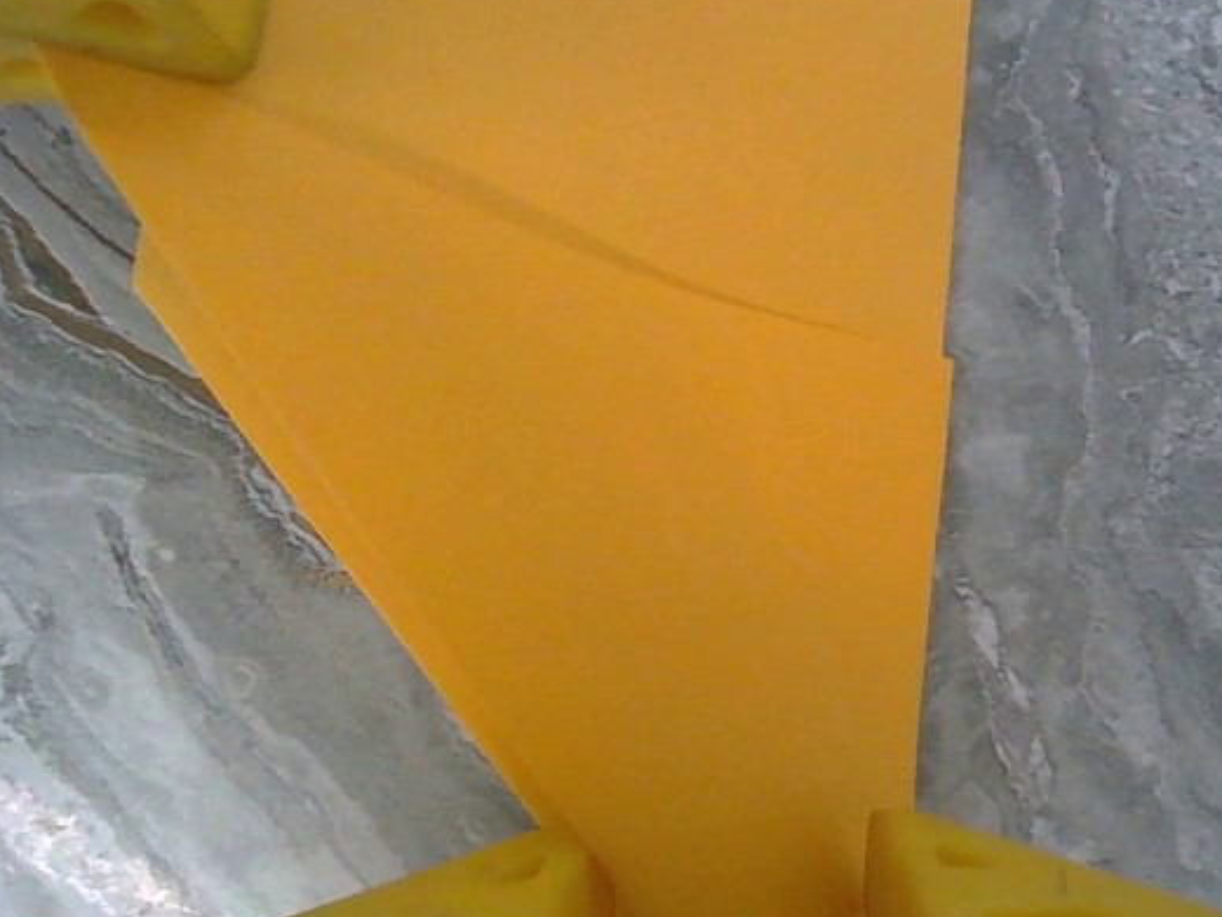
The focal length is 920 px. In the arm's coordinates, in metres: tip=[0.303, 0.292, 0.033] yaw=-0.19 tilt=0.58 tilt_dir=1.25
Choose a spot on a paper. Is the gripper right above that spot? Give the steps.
Paper: pixel (638, 419)
Spot straight below the gripper: (735, 843)
Offset right in the picture: about -0.010 m
Offset up in the picture: about 0.047 m
Picture right, in the arm's axes = (cos(yaw), sin(yaw)) = (cos(-0.19), sin(-0.19)) = (0.982, -0.189)
Picture up, in the arm's axes = (-sin(yaw), cos(yaw)) = (0.189, 0.982)
Move = offset right * picture right + offset up * picture up = -0.010 * (0.982, -0.189) + 0.047 * (0.189, 0.982) = (-0.001, 0.048) m
Target = tip + move = (0.303, 0.292) + (-0.001, 0.048) = (0.302, 0.340) m
Length of the move = sqrt((-0.001)^2 + 0.048^2) = 0.048 m
Lined up (within 0.02 m)? 0.048 >= 0.02, so no
